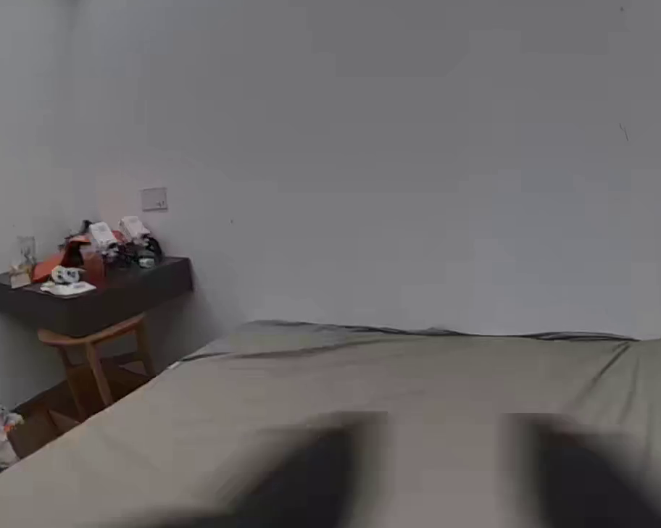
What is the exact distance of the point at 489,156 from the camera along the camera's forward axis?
113.4cm

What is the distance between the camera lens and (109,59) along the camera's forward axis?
174.3cm

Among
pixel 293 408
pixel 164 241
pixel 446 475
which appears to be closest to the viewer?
pixel 446 475

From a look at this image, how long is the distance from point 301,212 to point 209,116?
0.549 meters

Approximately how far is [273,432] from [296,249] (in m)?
0.737

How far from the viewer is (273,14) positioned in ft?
4.369

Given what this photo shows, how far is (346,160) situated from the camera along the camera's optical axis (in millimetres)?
1329

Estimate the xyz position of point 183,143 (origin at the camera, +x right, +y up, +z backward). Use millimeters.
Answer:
(-620, 474, -1610)

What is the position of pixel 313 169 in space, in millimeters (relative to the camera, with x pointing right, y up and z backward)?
(-65, 316, -1388)

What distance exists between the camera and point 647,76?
34.19 inches

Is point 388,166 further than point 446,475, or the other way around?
point 388,166

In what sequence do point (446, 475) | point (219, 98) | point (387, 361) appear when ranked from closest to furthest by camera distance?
point (446, 475)
point (387, 361)
point (219, 98)

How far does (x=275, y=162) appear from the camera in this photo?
56.87 inches

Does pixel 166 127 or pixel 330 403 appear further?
pixel 166 127

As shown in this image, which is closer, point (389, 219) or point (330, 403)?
point (330, 403)

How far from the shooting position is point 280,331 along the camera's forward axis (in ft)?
4.858

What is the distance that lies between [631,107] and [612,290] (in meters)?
0.578

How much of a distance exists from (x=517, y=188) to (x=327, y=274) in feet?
2.300

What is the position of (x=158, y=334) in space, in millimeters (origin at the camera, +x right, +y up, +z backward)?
(-854, -343, -1938)

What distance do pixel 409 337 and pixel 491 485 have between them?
715 mm

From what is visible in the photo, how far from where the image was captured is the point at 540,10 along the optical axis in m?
0.963

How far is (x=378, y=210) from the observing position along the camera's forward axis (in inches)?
52.04

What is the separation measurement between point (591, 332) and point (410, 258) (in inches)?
25.27
